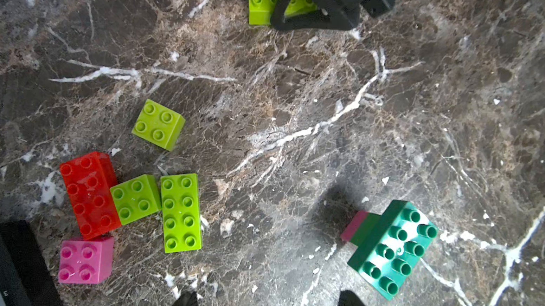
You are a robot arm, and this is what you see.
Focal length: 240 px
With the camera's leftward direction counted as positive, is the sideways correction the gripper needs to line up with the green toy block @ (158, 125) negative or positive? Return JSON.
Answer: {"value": "positive"}
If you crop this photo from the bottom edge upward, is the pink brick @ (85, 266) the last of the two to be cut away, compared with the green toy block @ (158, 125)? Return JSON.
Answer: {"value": "no"}
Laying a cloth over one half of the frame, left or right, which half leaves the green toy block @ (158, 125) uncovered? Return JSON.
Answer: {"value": "right"}
